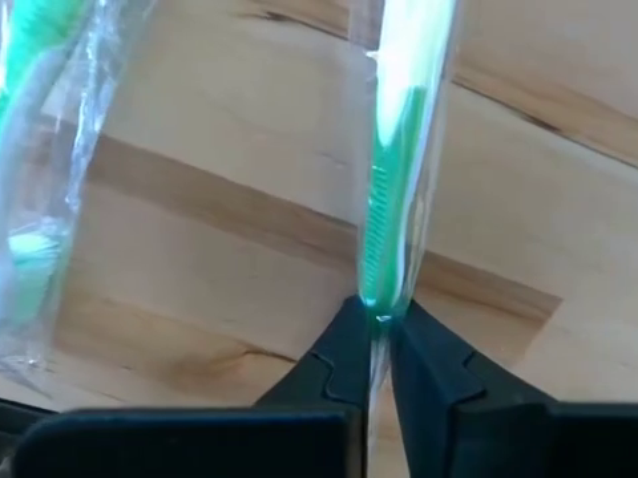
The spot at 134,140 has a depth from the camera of 0.092 metres.
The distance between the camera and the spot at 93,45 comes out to 0.082 metres.
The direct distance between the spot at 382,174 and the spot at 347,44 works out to 0.026 metres.
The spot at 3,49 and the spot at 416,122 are 0.080 metres apart.
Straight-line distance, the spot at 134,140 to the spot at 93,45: 0.019 metres.
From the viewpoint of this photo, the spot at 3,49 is 0.085 metres away.
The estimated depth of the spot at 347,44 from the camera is 0.079 metres.
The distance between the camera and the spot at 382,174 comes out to 0.088 metres.
